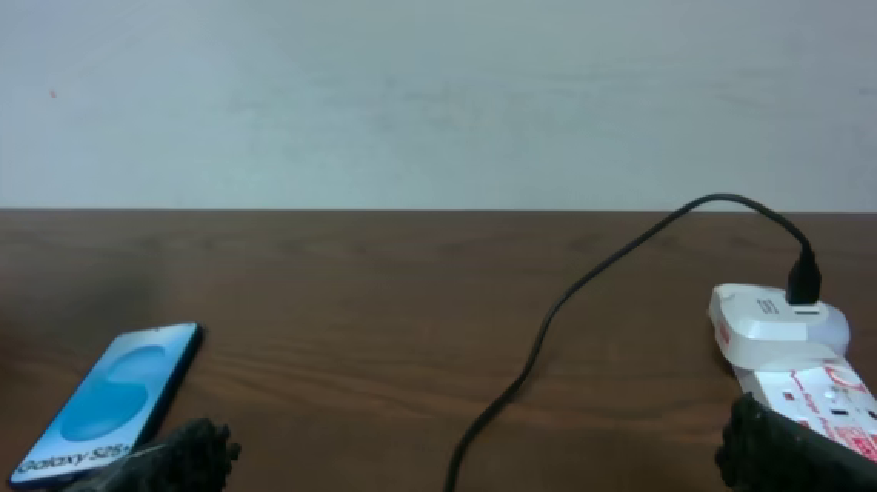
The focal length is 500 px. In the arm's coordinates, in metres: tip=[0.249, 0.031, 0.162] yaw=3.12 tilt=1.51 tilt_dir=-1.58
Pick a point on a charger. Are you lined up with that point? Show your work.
Charger: pixel (779, 325)
Spot straight below the gripper: below the picture
Gap right in the picture ~ 0.185 m
Gap up in the picture ~ 0.189 m
Picture right, in the arm's axes = (cos(yaw), sin(yaw)) = (cos(3.12), sin(3.12)) = (-1.000, 0.022)
Picture up, in the arm's axes = (-sin(yaw), cos(yaw)) = (-0.022, -1.000)
Move = gap right * picture right + gap up * picture up = 0.185 * (-1.000, 0.022) + 0.189 * (-0.022, -1.000) = (-0.189, -0.185) m
New position = tip + move = (0.249, 0.031) + (-0.189, -0.185) = (0.060, -0.154) m
Distance to move = sqrt((-0.189)**2 + (-0.185)**2) = 0.264 m
Lined up (within 0.02 m)? 0.264 >= 0.02, so no
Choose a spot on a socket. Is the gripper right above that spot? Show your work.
Socket: pixel (811, 369)
Spot straight below the gripper: below the picture
Gap right in the picture ~ 0.204 m
Gap up in the picture ~ 0.177 m
Picture right, in the arm's axes = (cos(yaw), sin(yaw)) = (cos(3.12), sin(3.12)) = (-1.000, 0.022)
Picture up, in the arm's axes = (-sin(yaw), cos(yaw)) = (-0.022, -1.000)
Move = gap right * picture right + gap up * picture up = 0.204 * (-1.000, 0.022) + 0.177 * (-0.022, -1.000) = (-0.208, -0.173) m
New position = tip + move = (0.249, 0.031) + (-0.208, -0.173) = (0.041, -0.142) m
Distance to move = sqrt((-0.208)**2 + (-0.173)**2) = 0.271 m
Lined up (within 0.02 m)? 0.271 >= 0.02, so no
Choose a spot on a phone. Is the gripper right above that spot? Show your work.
Phone: pixel (110, 403)
Spot straight below the gripper: below the picture
Gap right in the picture ~ -0.263 m
Gap up in the picture ~ 0.197 m
Picture right, in the arm's axes = (cos(yaw), sin(yaw)) = (cos(3.12), sin(3.12)) = (-1.000, 0.022)
Picture up, in the arm's axes = (-sin(yaw), cos(yaw)) = (-0.022, -1.000)
Move = gap right * picture right + gap up * picture up = -0.263 * (-1.000, 0.022) + 0.197 * (-0.022, -1.000) = (0.259, -0.203) m
New position = tip + move = (0.249, 0.031) + (0.259, -0.203) = (0.508, -0.172) m
Distance to move = sqrt(0.259**2 + (-0.203)**2) = 0.329 m
Lined up (within 0.02 m)? 0.329 >= 0.02, so no
